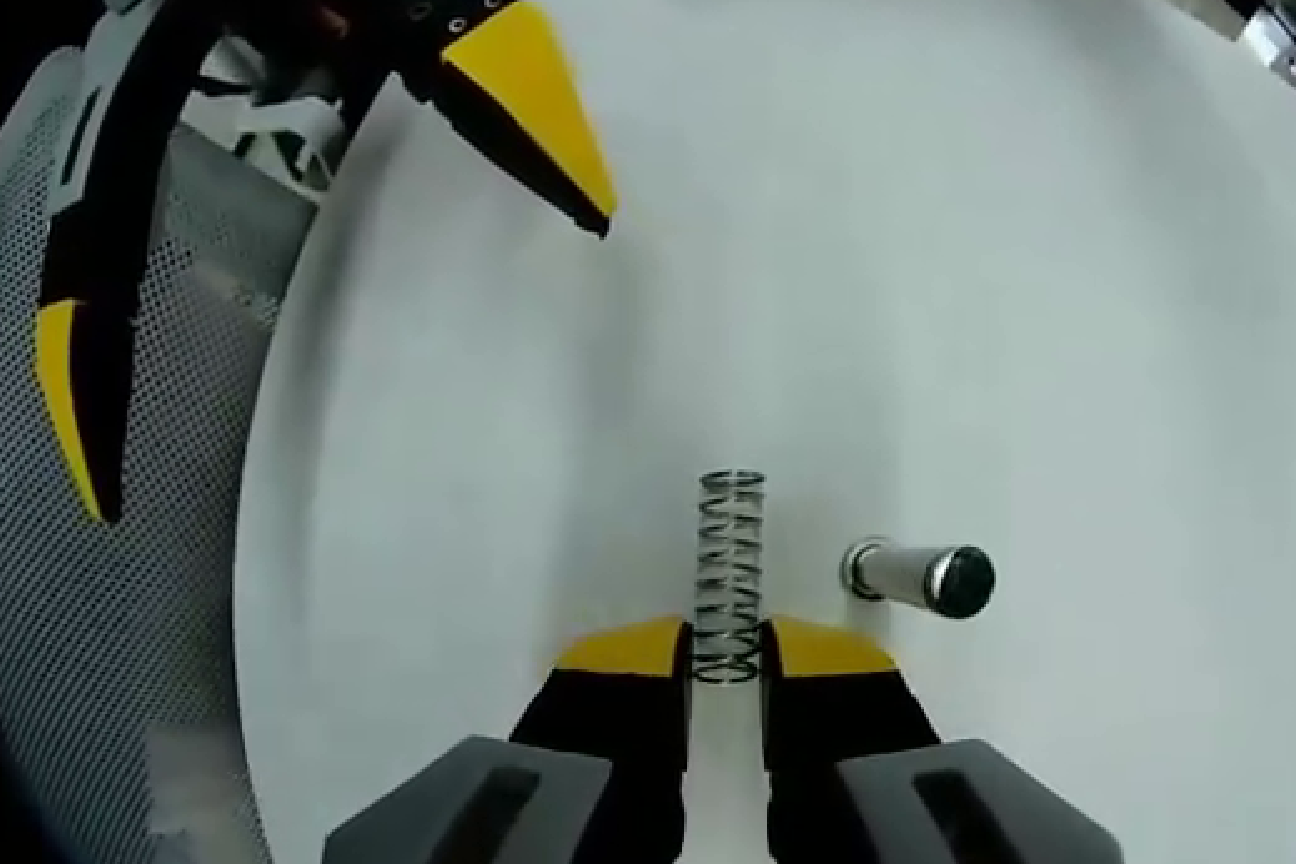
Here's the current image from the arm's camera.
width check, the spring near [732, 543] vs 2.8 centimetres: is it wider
nope
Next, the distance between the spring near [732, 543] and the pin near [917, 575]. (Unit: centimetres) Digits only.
5.5
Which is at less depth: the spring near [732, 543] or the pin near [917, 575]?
pin
